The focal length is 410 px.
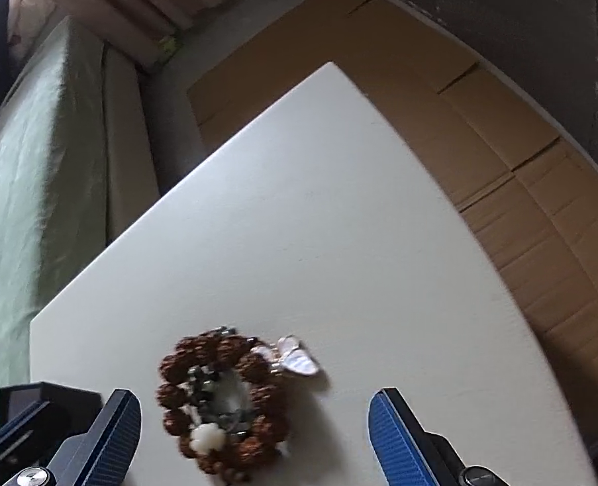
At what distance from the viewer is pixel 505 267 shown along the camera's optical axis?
591 mm

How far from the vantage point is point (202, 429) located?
208 mm

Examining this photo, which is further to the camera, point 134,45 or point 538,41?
point 134,45

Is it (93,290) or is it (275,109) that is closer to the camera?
(275,109)

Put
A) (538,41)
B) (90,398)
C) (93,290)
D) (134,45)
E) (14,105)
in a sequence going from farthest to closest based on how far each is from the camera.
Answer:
(134,45)
(14,105)
(538,41)
(93,290)
(90,398)

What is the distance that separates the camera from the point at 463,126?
72.6 centimetres

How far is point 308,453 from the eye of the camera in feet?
0.641

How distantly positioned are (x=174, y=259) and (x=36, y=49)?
4.994 feet

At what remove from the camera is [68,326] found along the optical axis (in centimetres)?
35.8

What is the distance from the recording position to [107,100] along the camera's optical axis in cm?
100.3

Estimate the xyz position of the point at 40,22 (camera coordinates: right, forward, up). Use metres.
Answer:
(-0.986, 1.219, 0.933)

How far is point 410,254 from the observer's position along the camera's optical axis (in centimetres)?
21.1

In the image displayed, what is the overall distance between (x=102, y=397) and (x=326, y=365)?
0.206m

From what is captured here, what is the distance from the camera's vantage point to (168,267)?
310 mm

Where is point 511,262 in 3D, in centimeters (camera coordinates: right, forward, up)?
(34.0, 58.9, -2.2)

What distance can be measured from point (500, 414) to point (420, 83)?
0.802 metres

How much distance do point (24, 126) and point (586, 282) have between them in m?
1.213

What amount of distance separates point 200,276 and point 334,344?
0.120 meters

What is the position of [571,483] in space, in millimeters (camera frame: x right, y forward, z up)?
(122, 124, -96)

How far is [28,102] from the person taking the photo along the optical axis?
3.028 ft

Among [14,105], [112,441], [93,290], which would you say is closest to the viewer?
[112,441]

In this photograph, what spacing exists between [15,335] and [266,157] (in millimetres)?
402

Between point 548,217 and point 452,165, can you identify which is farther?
point 452,165
